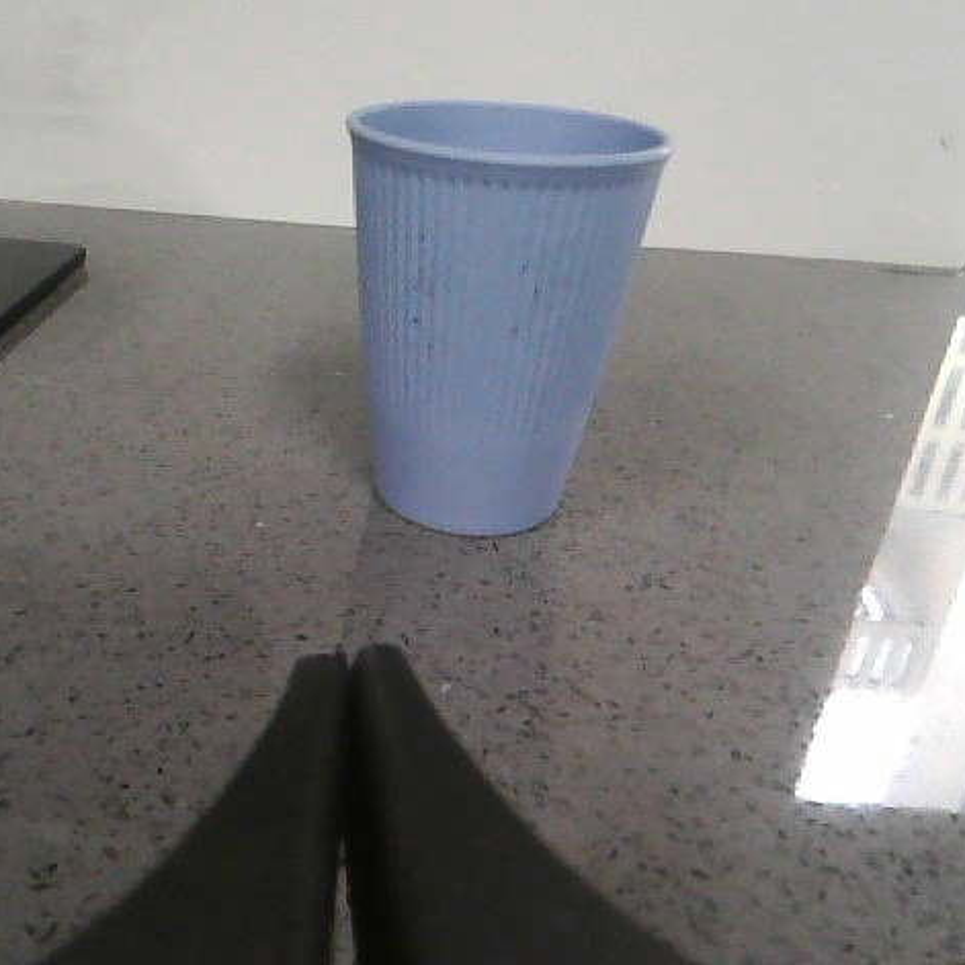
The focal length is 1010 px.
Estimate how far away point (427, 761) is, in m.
0.083
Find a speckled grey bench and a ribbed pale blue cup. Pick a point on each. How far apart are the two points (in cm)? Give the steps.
Speckled grey bench: at (109, 599), depth ~ 24.9 cm
Ribbed pale blue cup: at (500, 312), depth ~ 24.1 cm
Gap in the image plane ~ 11.8 cm
Depth gap = 24.9 - 24.1 = 0.8 cm
Straight-line distance = sqrt(gap in the image plane**2 + depth gap**2) = sqrt(11.8**2 + 0.8**2) = 11.8 cm
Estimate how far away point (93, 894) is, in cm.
17.6
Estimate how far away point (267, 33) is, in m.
0.533
